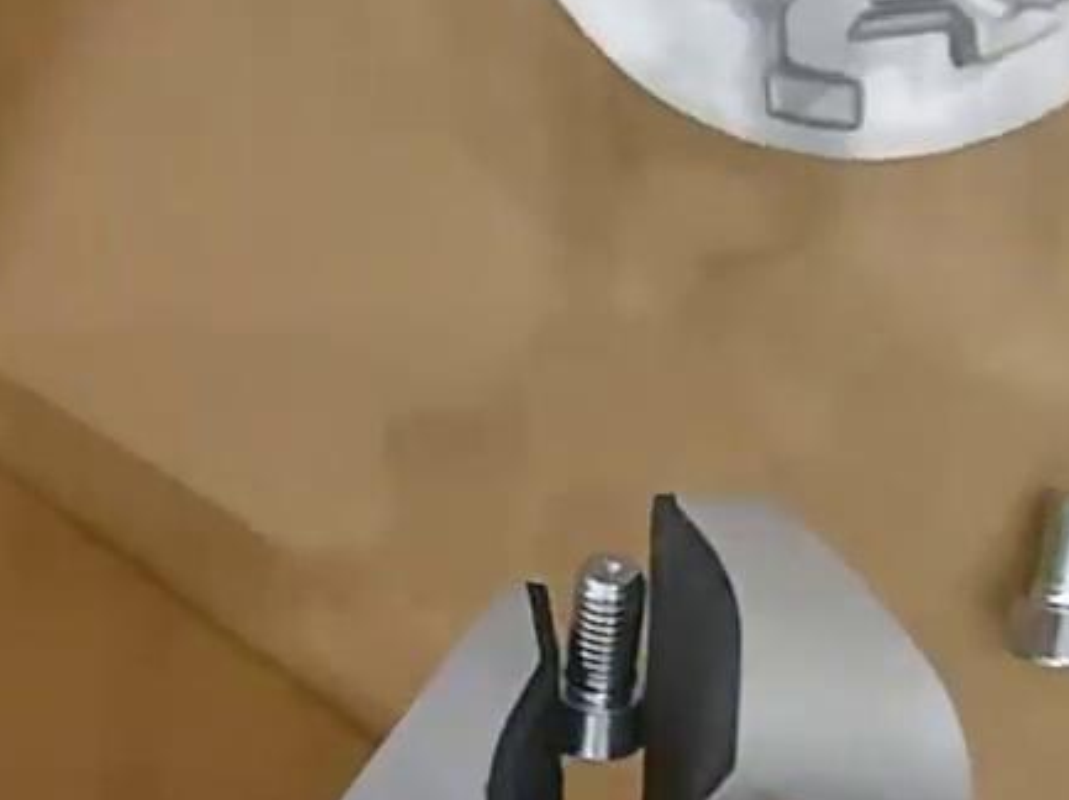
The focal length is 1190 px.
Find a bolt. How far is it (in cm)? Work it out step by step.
Position in the image: (1052, 616)
Edges: (1049, 667), (1053, 492)
Size in the image = sqrt((1053 - 1049)**2 + (667 - 492)**2) = 175 px
Real size ~ 2.4 cm
Distance from the camera = focal length * real size / size in the image = 1190 * 2.4 / 175 = 16.3 cm
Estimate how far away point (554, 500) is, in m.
0.17
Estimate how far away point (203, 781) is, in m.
0.16
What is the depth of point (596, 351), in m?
0.16
